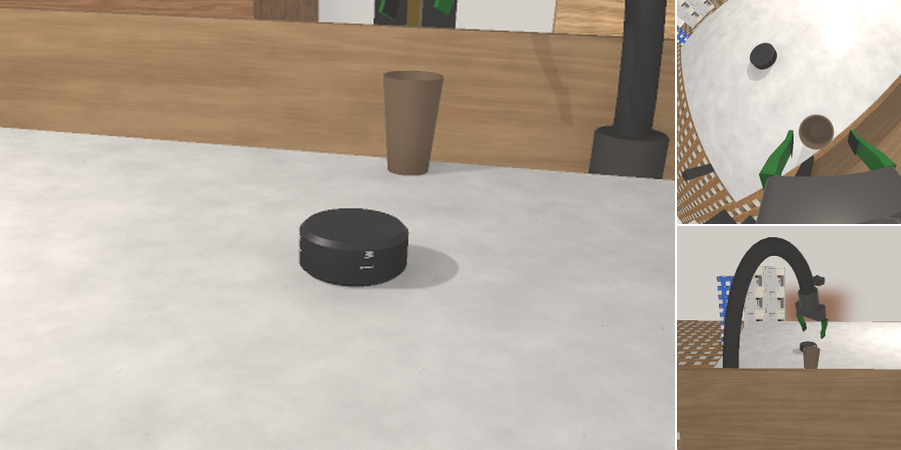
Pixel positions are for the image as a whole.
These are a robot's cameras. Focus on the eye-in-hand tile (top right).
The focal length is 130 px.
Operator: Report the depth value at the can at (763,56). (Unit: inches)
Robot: 14.0 in
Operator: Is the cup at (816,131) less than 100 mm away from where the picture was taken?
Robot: no
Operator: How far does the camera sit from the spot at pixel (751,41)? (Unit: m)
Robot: 0.421 m
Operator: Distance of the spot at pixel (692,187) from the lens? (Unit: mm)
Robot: 1544 mm
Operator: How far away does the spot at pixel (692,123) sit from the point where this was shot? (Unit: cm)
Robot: 161.9 cm
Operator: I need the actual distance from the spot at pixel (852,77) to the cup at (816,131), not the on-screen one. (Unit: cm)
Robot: 18.3 cm
